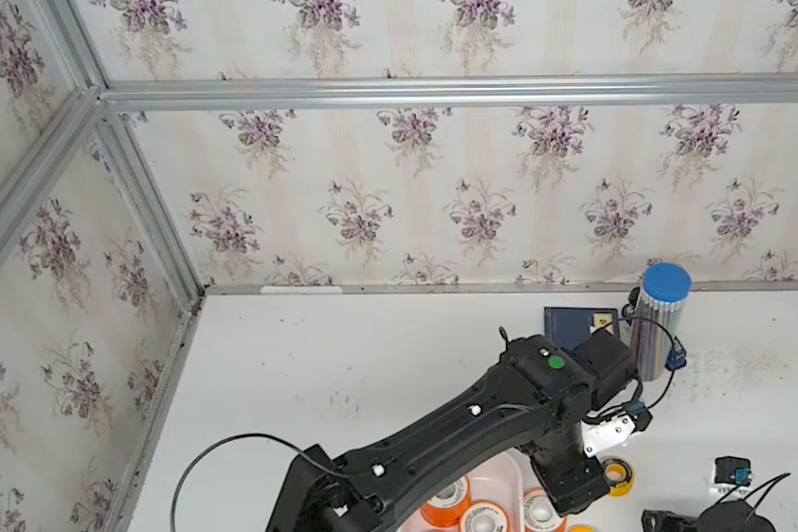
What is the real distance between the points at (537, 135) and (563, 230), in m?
0.188
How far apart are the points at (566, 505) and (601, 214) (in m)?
0.605
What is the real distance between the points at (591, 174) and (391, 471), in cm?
74.8
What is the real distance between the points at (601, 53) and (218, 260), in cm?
74.9
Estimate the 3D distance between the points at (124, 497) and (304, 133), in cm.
61.8
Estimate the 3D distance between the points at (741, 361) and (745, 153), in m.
0.337
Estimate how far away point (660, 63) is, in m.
0.971
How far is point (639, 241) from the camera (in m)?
1.221
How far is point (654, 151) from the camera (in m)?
1.081
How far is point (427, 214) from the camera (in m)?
1.157
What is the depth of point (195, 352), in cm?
114.6
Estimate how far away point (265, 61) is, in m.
0.955
